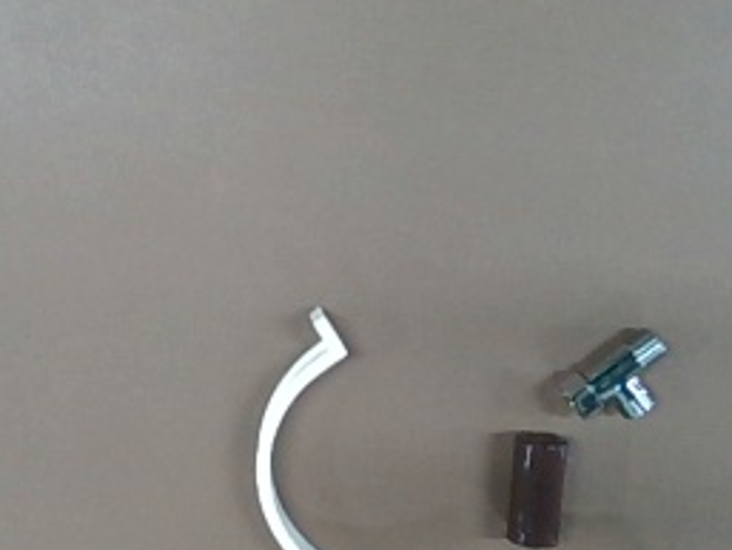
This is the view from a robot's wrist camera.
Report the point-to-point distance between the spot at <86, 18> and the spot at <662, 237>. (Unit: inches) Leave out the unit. 13.1
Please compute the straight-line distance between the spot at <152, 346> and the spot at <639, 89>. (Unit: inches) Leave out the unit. 11.7
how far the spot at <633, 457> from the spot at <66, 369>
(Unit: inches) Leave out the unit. 12.8
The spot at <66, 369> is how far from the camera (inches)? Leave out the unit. 24.1
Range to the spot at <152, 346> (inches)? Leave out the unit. 24.2
